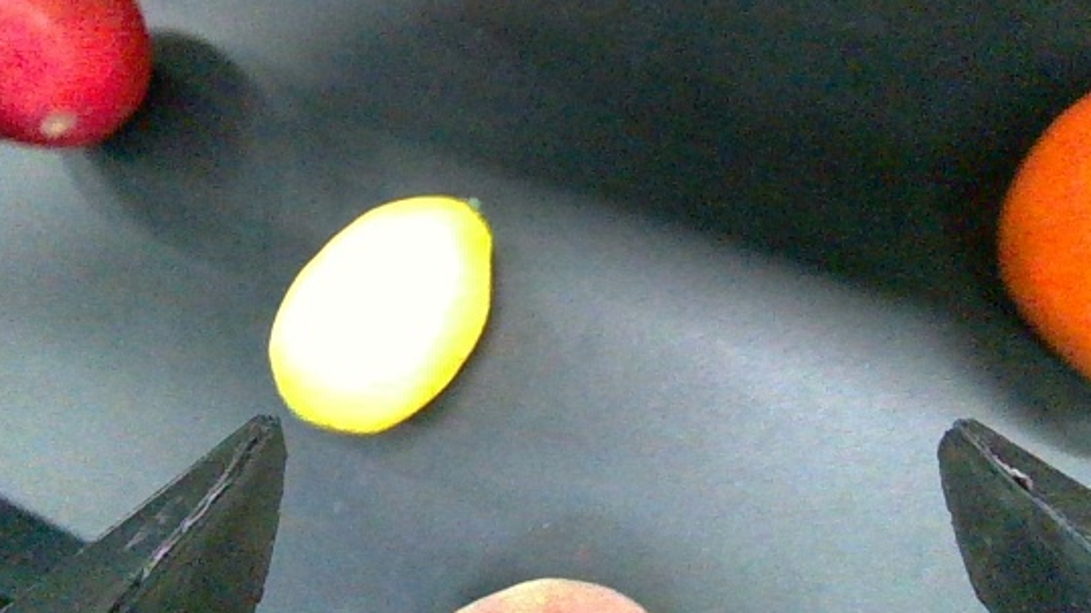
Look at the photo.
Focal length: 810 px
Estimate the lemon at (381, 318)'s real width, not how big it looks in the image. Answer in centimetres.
Somewhere near 5.6 cm.
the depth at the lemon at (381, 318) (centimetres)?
I'd say 23.6 cm.
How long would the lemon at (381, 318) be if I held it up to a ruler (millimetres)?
Best guess, 81 mm.
